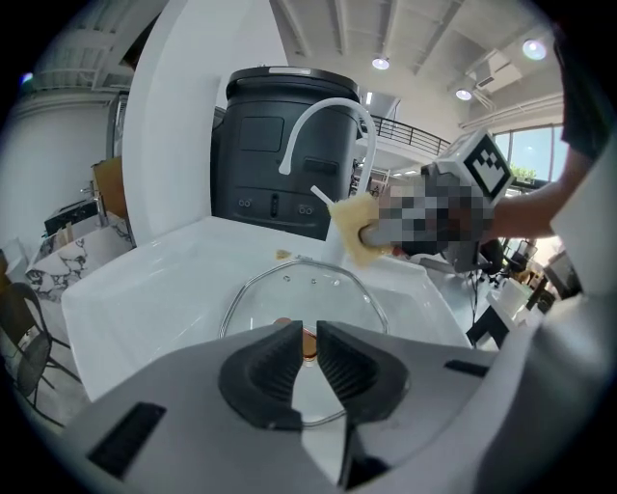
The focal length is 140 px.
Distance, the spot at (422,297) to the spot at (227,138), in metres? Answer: I get 0.787 metres.
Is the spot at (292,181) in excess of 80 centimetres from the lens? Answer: no
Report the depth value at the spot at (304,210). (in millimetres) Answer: I'd say 537 millimetres.
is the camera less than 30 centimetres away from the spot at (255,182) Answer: no
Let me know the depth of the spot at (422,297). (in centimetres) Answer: I'd estimate 26.3 centimetres.
